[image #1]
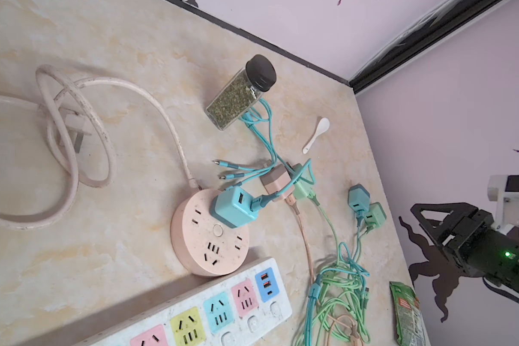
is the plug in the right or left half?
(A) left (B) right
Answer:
(B) right
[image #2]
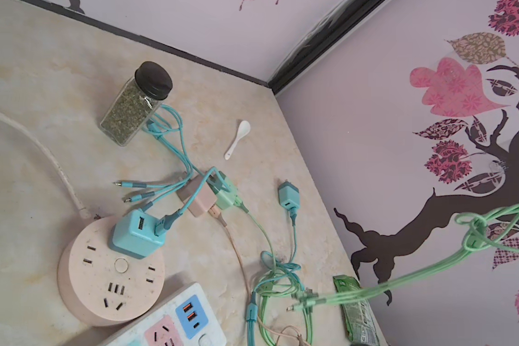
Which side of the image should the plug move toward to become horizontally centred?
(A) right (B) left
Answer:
(A) right
